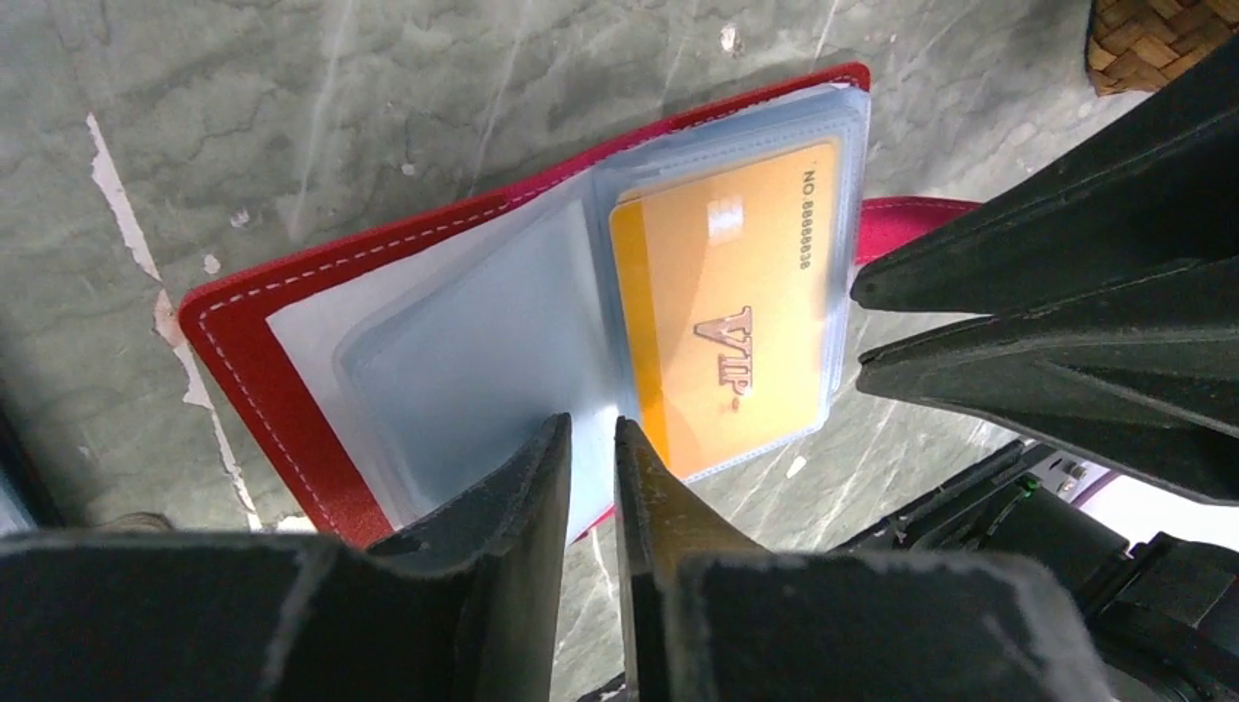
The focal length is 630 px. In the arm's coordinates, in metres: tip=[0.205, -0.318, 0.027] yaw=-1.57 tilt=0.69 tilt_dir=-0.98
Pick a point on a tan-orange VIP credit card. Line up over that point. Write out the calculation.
Tan-orange VIP credit card: pixel (721, 240)
Spot straight below the gripper: (583, 420)
Error right in the image: about 0.030 m
Error up in the image: about 0.043 m
Image right, in the arm's axes = (cos(yaw), sin(yaw)) = (cos(-1.57), sin(-1.57)) = (0.001, -1.000)
Image up, in the arm's axes = (-sin(yaw), cos(yaw)) = (1.000, 0.001)
Move = error right * image right + error up * image up = 0.030 * (0.001, -1.000) + 0.043 * (1.000, 0.001) = (0.043, -0.030) m
New position = tip + move = (0.205, -0.318) + (0.043, -0.030) = (0.248, -0.348) m
Length of the move = sqrt(0.043^2 + (-0.030)^2) = 0.052 m
Lined up before the move (within 0.02 m)? 0.052 >= 0.02, so no
